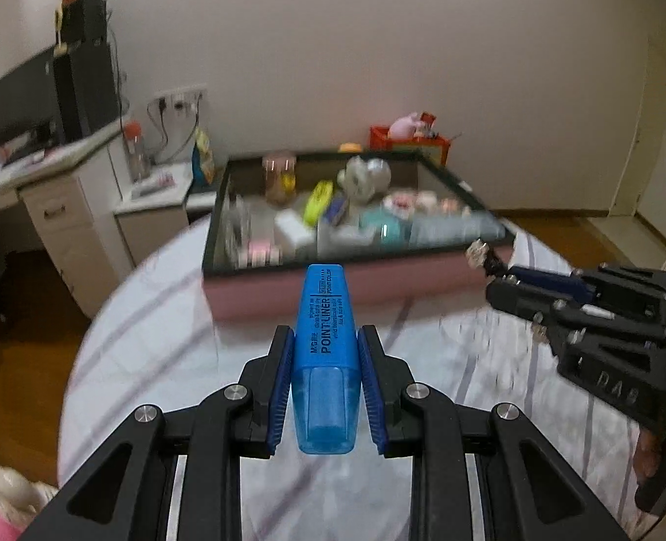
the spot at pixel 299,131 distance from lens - 1.23 m
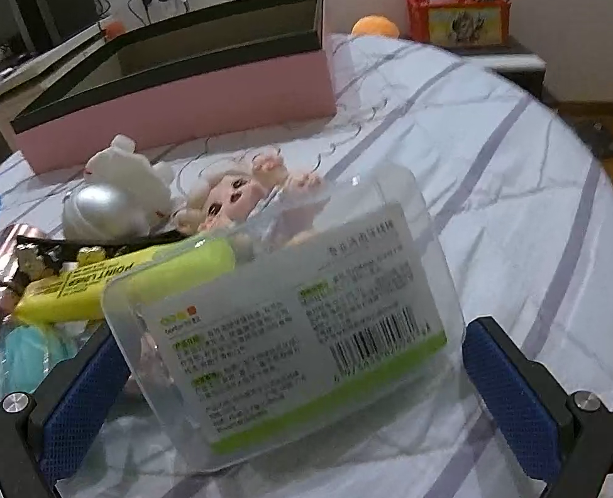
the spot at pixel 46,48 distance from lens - 0.95 m
